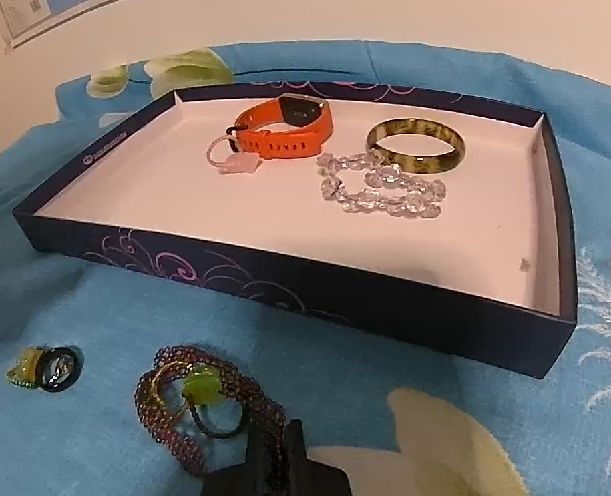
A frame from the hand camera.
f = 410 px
(1) Can you estimate how far pixel (x=351, y=342) is from pixel (x=475, y=488) in centimetres? A rough figure will do. Number only.
Solution: 7
(2) Can you estimate how far pixel (x=480, y=131) is from pixel (x=208, y=431) in centimetres? A rough figure will do. Number only.
Solution: 25
(3) Can you estimate how far pixel (x=243, y=445) is from pixel (x=579, y=308) in centimetres? A rough figure will do. Number only.
Solution: 15
(4) Which has the larger depth value, pixel (x=351, y=342) or pixel (x=208, y=431)?
Solution: pixel (x=351, y=342)
(5) Which lies at the greater depth: pixel (x=579, y=308) or pixel (x=480, y=131)?
Solution: pixel (x=480, y=131)
(6) How far is pixel (x=475, y=488) from where the picture was taken in centimetres? A rough figure will do. Number only.
Solution: 10
